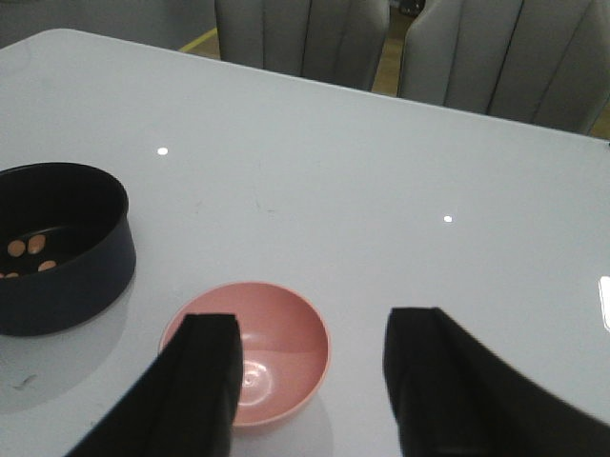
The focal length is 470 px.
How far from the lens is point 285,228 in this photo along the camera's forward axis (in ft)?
1.86

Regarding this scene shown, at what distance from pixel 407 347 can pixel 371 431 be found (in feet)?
1.06

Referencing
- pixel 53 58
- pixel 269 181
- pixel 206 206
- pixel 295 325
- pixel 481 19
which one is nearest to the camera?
pixel 295 325

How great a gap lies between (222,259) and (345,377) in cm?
19.1

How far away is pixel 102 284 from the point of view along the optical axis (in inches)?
17.03

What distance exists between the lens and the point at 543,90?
1138 millimetres

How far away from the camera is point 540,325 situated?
47.7 centimetres

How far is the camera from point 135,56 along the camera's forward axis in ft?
3.05

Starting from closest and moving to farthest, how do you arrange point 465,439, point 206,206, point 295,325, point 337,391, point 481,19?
1. point 465,439
2. point 337,391
3. point 295,325
4. point 206,206
5. point 481,19

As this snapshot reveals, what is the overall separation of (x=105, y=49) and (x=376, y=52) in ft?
2.09

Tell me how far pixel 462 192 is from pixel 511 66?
2.262 feet

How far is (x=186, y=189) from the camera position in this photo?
24.28 inches

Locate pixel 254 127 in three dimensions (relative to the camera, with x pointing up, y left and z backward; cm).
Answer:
(14.5, 7.7, -75.3)

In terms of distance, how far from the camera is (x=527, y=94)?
1.16m

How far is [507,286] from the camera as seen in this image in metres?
0.52

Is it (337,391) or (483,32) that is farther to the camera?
(483,32)

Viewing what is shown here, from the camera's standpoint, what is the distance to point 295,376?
39.7 cm

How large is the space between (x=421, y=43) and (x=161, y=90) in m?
0.64

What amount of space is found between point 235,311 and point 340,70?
40.23 inches

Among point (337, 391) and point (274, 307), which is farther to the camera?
point (274, 307)

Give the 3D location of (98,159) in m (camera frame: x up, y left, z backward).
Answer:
(0.081, 0.284, -0.660)

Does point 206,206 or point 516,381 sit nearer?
point 516,381

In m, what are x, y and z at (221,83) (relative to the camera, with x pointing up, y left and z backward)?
(0.247, 0.148, -0.866)
